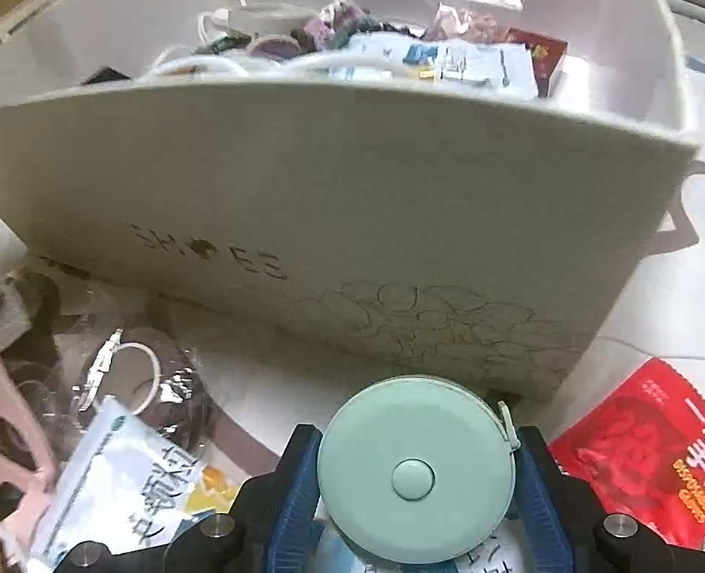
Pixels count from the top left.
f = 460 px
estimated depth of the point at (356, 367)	16.6 centimetres
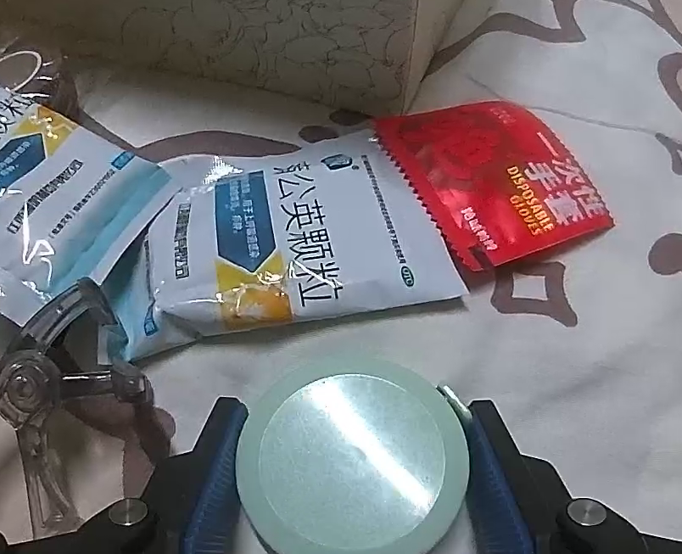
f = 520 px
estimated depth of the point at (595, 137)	18.0 centimetres
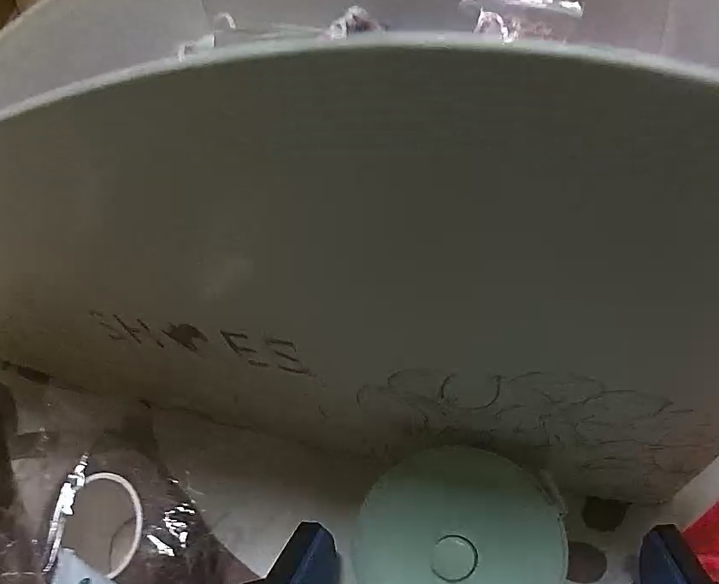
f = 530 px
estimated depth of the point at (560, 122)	4.9 centimetres
